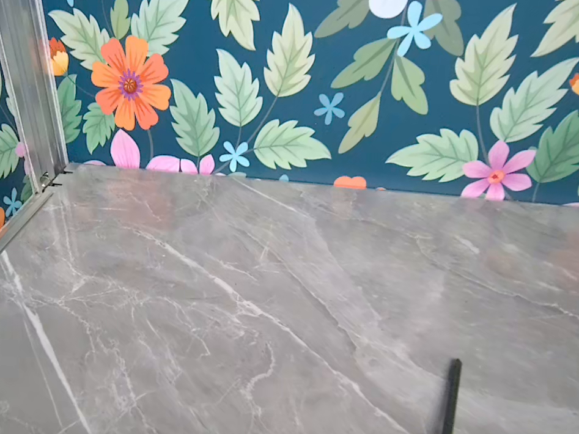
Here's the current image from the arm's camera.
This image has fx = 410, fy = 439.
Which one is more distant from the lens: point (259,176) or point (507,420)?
point (259,176)
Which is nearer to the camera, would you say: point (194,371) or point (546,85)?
point (194,371)
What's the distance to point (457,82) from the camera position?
45cm
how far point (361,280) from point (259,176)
20cm
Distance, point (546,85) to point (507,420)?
31cm
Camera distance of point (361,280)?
33cm
